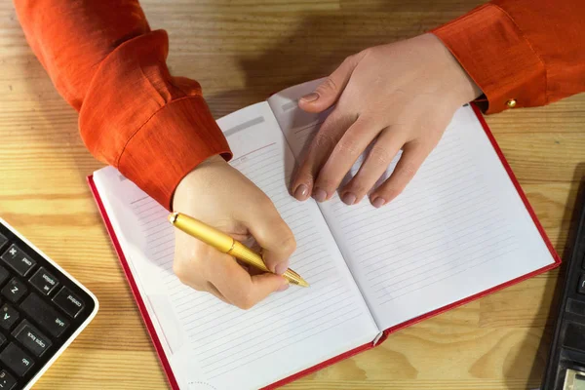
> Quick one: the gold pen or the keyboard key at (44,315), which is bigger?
The gold pen.
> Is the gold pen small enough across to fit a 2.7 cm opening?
Yes.
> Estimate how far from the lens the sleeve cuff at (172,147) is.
59.8 cm.
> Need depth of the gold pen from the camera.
53.9 cm.
